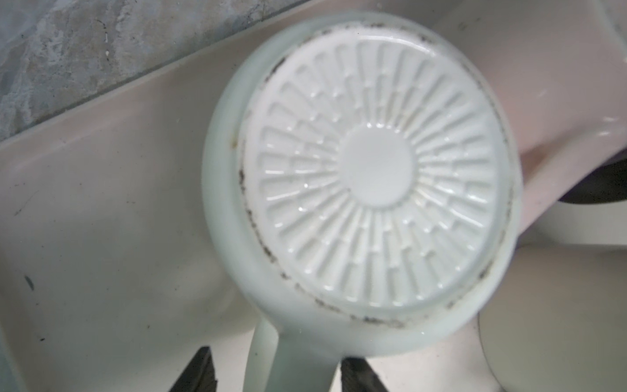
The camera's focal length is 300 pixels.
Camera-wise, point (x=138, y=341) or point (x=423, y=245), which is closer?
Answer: point (x=423, y=245)
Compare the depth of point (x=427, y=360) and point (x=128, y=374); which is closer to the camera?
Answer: point (x=128, y=374)
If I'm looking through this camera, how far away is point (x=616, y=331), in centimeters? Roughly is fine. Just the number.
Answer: 12
